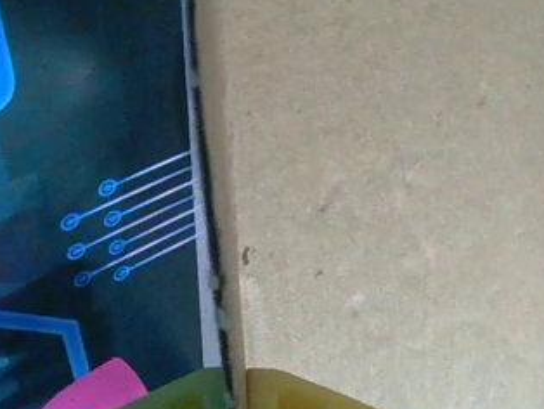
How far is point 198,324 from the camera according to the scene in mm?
801

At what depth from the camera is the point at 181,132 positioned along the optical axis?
0.60 meters

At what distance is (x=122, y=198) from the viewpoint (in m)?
0.60

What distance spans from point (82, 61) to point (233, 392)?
455 millimetres

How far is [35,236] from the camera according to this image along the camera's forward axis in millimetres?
559

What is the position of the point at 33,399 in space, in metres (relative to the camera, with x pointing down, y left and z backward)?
(0.193, 0.237, -0.675)

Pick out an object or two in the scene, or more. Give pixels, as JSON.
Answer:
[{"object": "upright cardboard wall", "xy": [408, 80]}]

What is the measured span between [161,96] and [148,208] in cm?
11.9

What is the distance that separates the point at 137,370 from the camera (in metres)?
0.77

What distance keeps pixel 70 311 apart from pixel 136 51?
0.869 feet

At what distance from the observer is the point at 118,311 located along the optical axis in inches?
27.06

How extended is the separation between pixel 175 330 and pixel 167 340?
0.01 m

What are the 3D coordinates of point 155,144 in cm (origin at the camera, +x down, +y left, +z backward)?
(-5.3, 10.3, -58.9)

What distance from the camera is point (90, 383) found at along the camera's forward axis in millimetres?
553

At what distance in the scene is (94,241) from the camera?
0.61 meters
